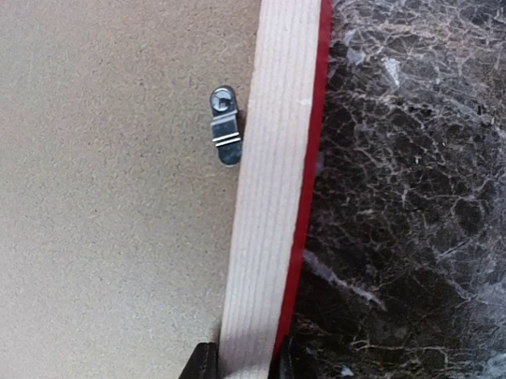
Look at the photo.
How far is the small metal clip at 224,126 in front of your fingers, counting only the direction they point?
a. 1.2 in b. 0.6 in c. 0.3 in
a.
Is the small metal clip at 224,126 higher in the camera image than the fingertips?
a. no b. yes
b.
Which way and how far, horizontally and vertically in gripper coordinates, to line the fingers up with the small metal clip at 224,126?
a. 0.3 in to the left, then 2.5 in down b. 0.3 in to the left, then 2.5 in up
b.
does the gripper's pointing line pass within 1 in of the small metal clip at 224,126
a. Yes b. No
b.
